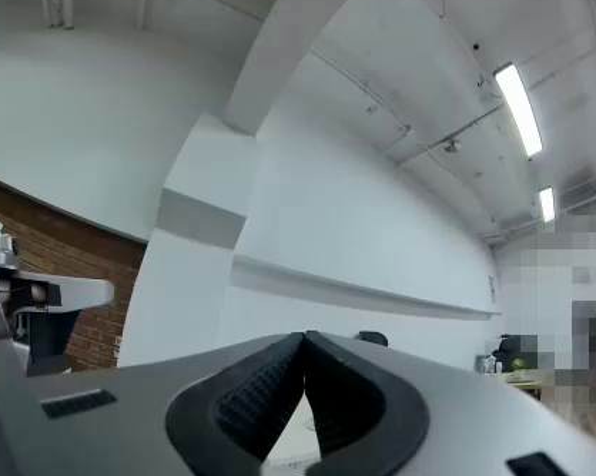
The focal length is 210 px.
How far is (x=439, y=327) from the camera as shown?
2287 millimetres

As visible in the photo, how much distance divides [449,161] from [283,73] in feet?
8.86

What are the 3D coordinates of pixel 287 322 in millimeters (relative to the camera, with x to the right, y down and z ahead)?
(-70, 546, 1340)

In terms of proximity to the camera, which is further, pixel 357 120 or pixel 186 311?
pixel 357 120

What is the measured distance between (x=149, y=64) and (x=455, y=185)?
3748 millimetres

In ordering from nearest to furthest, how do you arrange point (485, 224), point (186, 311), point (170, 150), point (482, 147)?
1. point (186, 311)
2. point (170, 150)
3. point (482, 147)
4. point (485, 224)

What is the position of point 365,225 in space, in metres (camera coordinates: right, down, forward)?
(0.572, -0.100, 1.766)

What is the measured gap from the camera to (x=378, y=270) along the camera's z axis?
5.571 feet

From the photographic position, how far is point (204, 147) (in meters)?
1.01

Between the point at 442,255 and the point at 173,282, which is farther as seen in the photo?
the point at 442,255

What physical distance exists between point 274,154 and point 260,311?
1.06 m

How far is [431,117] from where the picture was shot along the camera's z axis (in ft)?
6.46

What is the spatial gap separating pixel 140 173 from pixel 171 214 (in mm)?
381

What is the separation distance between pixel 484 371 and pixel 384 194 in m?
3.69

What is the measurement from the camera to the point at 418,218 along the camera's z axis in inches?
92.05

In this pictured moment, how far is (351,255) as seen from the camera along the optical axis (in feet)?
5.18

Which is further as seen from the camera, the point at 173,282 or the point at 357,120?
the point at 357,120

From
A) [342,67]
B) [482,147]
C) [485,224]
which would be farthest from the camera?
[485,224]

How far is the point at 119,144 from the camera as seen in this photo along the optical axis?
3.211ft

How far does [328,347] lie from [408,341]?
2335 mm

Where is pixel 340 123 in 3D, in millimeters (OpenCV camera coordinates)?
(435, -1198, 2047)

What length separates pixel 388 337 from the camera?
1.78 meters

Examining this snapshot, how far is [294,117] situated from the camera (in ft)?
5.59
